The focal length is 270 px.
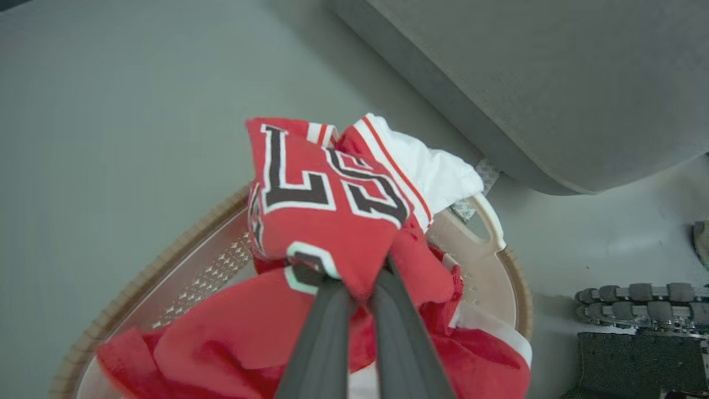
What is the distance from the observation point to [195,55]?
0.369m

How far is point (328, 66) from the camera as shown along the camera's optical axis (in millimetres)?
424

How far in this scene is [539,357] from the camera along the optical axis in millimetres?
373

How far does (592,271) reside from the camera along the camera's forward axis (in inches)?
17.56

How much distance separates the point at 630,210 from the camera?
521 millimetres

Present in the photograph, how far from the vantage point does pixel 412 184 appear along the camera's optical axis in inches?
7.28

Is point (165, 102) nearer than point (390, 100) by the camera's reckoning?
Yes

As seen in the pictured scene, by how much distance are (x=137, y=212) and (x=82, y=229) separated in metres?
0.055

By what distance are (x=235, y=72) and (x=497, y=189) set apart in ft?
1.453

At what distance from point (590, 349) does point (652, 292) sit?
0.118 metres

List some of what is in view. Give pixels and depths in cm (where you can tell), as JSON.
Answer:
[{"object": "brown-rimmed basket", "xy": [487, 221], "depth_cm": 21.0}, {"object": "red jersey", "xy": [322, 205]}]

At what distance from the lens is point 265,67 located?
393mm

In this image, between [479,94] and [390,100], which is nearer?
[479,94]

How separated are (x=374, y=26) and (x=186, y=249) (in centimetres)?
35.6

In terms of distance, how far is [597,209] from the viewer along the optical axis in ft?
1.622

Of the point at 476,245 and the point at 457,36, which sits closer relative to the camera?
the point at 476,245

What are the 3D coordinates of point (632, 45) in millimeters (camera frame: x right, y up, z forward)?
(229, 140, 206)

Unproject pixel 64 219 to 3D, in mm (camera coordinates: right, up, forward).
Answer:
(-314, -6, 273)
